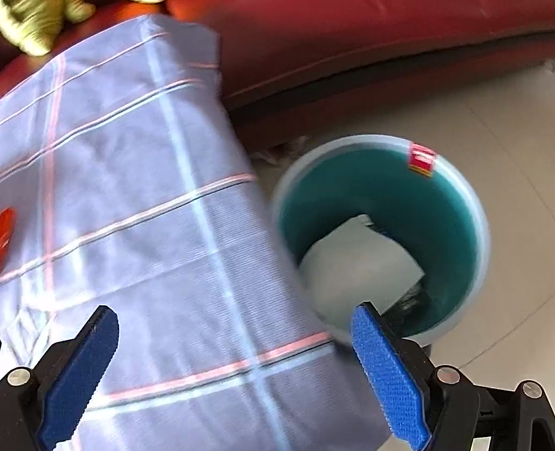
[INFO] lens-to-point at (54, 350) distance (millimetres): 74
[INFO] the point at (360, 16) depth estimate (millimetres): 531
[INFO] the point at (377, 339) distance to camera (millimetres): 95
